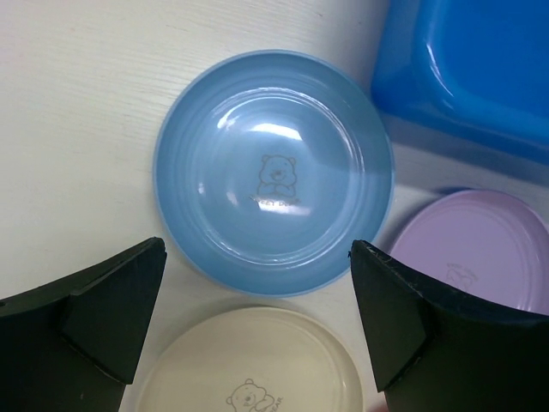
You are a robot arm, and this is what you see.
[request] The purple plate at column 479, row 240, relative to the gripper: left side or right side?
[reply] Easy: right.
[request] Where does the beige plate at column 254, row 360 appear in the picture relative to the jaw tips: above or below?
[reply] The beige plate at column 254, row 360 appears below the jaw tips in the picture.
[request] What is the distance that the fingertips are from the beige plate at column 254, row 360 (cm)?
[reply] Distance is 19.1 cm.
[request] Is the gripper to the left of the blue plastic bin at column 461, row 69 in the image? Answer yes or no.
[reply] yes
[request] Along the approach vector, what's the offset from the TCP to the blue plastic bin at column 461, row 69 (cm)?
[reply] Close to 22.5 cm.
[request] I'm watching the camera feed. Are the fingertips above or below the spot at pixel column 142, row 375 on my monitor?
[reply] The fingertips appear above the spot at pixel column 142, row 375 in the image.
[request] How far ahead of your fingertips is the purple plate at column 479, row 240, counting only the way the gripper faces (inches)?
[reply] Around 4.3 in forward.
